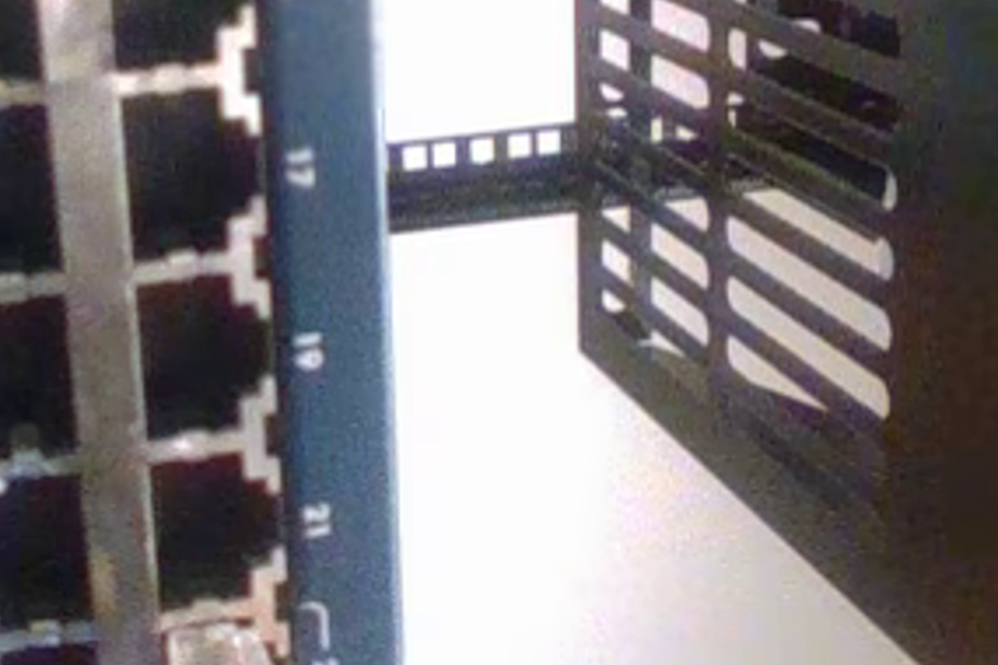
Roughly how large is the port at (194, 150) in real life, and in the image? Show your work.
Actual size ≈ 1.2 cm
Edges: (194, 92), (194, 250)
Size in pixels = 250 - 92 = 158 px
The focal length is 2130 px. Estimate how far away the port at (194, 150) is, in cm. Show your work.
Distance from the camera = focal length · actual size / size in pixels = 2130 · 1.2 / 158 = 16.2 cm
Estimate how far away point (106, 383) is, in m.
0.157
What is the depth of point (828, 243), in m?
0.446
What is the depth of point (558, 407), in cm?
297.3
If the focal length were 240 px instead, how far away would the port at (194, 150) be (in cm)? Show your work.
Distance from the camera = focal length · actual size / size in pixels = 240 · 1.2 / 158 = 1.8 cm
